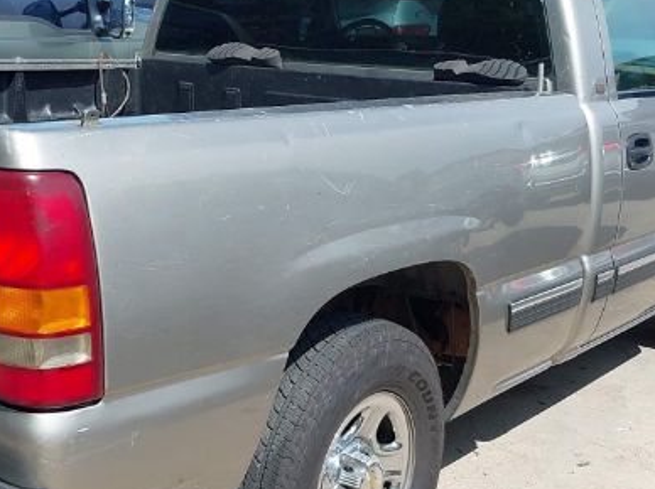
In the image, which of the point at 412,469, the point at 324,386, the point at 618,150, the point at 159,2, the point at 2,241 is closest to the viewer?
the point at 2,241

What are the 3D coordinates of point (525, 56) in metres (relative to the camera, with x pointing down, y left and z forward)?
(-0.61, -0.64, 3.78)

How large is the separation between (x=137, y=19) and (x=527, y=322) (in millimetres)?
5019

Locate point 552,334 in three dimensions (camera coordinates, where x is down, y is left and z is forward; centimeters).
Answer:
(29, -71, 371)

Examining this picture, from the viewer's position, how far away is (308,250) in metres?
2.55

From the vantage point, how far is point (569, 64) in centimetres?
369

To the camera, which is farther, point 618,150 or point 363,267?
point 618,150

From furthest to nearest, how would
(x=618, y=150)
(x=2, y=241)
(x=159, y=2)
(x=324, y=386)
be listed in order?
(x=159, y=2) → (x=618, y=150) → (x=324, y=386) → (x=2, y=241)

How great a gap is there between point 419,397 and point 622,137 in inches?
51.3

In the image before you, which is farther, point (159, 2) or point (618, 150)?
point (159, 2)

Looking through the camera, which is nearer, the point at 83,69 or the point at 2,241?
the point at 2,241

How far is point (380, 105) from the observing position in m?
2.93

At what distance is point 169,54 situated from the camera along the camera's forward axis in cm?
446

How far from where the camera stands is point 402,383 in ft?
9.82

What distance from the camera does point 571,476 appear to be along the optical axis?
4.10 m

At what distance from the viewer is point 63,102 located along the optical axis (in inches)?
174

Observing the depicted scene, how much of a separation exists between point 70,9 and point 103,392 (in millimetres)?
4737

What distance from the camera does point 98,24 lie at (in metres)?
6.44

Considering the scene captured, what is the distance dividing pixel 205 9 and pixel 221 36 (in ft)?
0.48

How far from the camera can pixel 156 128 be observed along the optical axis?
225cm

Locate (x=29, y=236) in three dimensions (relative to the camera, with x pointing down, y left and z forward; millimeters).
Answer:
(-14, 545, 2021)

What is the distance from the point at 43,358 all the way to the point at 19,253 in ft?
0.67

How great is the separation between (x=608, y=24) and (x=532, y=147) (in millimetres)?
810
